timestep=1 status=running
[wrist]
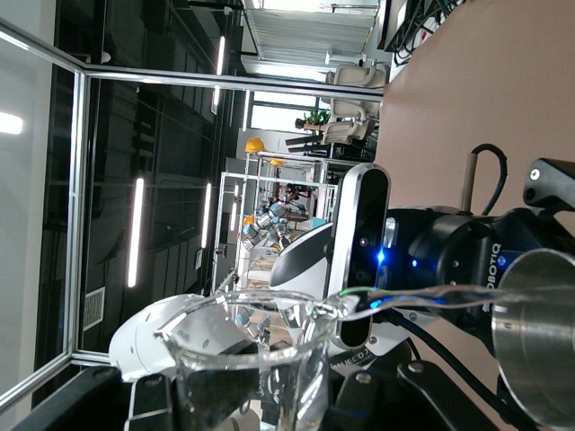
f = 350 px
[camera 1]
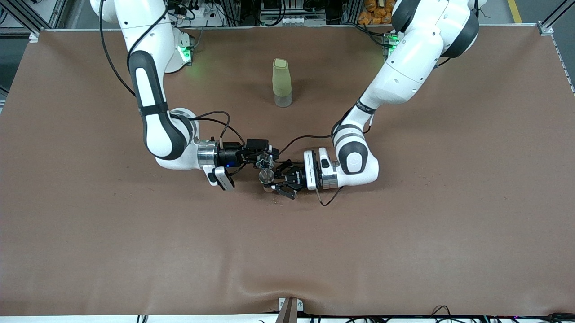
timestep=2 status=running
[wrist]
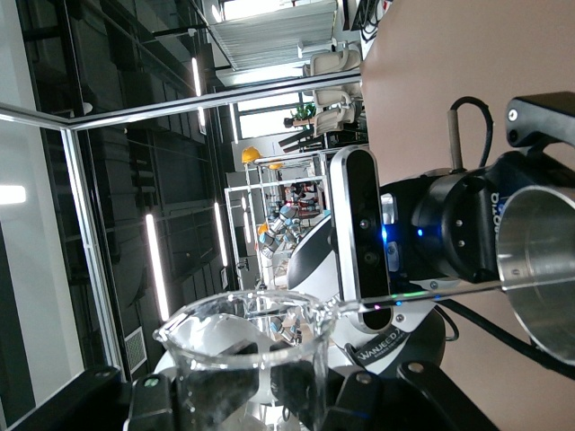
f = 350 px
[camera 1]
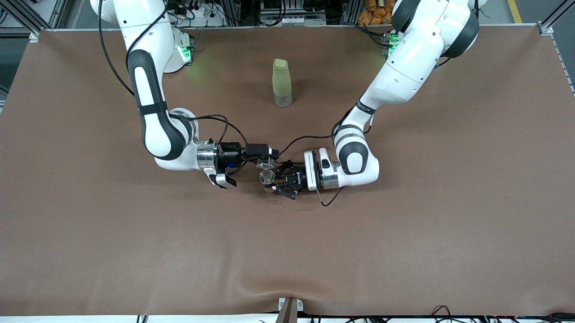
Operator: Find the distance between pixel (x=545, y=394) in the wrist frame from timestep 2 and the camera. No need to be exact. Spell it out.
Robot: forty-two centimetres
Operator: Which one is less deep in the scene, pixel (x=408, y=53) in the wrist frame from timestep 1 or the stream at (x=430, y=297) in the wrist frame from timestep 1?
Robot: the stream at (x=430, y=297) in the wrist frame from timestep 1
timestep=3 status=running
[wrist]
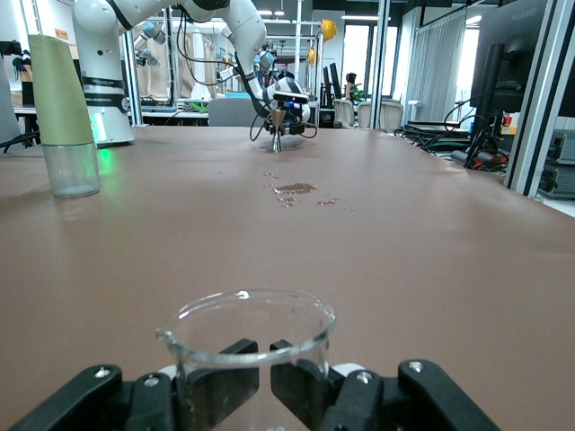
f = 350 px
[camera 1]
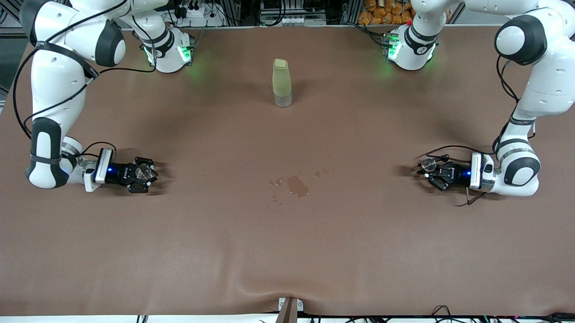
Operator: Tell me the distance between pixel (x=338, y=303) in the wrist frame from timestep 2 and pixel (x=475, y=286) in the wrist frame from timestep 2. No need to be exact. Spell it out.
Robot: eight centimetres
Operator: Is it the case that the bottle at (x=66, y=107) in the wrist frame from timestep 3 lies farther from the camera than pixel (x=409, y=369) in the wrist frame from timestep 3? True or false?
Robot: true
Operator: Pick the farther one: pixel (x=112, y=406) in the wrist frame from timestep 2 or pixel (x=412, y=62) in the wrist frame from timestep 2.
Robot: pixel (x=412, y=62) in the wrist frame from timestep 2
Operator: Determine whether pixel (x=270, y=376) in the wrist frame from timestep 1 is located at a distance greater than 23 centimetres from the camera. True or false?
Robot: false
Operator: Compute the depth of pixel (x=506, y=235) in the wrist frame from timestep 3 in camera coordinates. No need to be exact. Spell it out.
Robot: forty-five centimetres
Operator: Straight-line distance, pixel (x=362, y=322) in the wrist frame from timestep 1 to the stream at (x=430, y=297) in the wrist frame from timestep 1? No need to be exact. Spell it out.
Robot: five centimetres
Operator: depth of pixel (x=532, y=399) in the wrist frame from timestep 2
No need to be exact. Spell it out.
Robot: forty-five centimetres
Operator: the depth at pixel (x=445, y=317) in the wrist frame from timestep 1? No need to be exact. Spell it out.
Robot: twenty centimetres
